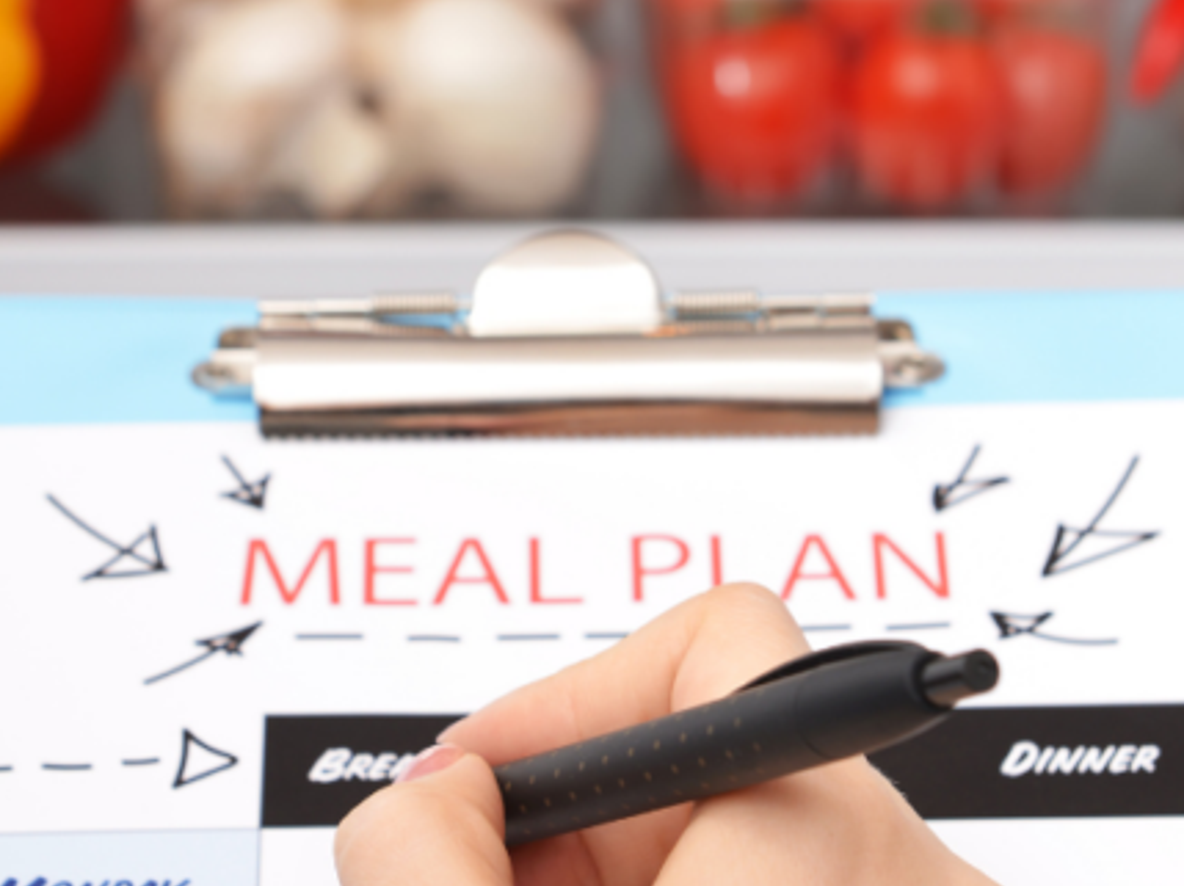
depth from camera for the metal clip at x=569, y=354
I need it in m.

approximately 0.44 meters

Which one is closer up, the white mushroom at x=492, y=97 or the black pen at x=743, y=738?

the black pen

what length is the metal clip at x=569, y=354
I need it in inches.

approximately 5 inches

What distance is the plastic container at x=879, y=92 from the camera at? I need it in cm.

approximately 62 centimeters

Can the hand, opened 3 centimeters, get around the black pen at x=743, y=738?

yep

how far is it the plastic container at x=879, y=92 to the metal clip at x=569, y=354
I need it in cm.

approximately 20 centimeters

